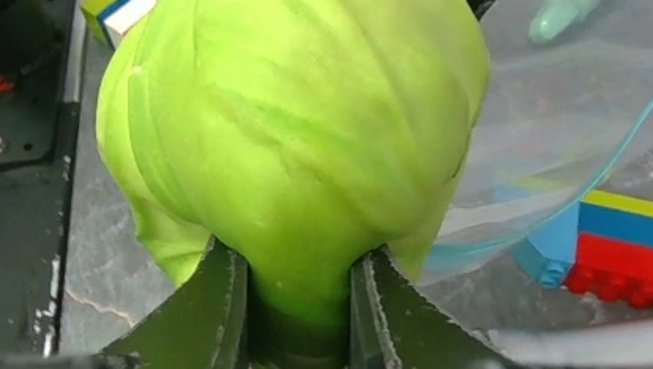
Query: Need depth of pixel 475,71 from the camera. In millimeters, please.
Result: 132
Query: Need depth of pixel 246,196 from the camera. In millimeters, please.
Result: 111
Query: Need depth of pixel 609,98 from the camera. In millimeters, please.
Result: 229
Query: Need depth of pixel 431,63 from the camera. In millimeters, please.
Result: 120
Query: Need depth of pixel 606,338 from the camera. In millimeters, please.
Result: 342
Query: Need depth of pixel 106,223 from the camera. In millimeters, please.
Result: 423
